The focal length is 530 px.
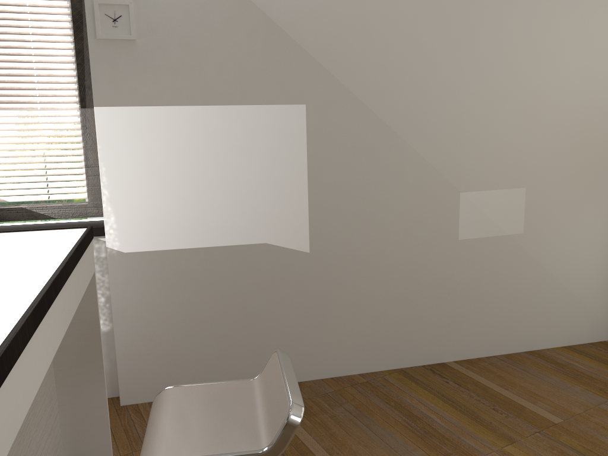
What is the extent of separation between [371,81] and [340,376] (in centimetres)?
178

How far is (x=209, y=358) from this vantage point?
3.04m

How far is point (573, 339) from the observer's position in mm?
3684

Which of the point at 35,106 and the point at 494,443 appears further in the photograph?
the point at 35,106

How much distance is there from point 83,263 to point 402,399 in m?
1.92

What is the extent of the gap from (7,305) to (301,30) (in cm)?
209

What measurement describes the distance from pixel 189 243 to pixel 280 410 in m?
1.64

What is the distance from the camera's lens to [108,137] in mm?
2678

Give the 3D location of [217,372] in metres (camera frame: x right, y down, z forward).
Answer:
(-0.50, 0.84, 3.07)

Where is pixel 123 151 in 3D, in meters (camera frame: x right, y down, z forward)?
(-0.93, -0.40, 2.71)

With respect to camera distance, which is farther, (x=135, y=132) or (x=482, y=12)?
(x=482, y=12)

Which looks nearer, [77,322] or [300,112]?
[77,322]

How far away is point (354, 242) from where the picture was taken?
123 inches

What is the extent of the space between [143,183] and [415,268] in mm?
1680

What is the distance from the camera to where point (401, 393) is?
121 inches

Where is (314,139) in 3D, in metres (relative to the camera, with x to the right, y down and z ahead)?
(0.06, -0.50, 2.95)

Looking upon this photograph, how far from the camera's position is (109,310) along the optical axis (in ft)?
9.71

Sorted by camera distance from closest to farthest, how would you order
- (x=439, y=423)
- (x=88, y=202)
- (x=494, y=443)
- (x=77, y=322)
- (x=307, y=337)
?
(x=77, y=322) → (x=494, y=443) → (x=439, y=423) → (x=88, y=202) → (x=307, y=337)

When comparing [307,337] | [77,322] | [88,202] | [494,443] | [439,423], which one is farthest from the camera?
[307,337]

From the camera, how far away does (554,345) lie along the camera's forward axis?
12.0 ft

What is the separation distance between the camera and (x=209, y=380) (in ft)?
10.1

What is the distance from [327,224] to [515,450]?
1500mm

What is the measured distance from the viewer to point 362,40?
2.91 metres
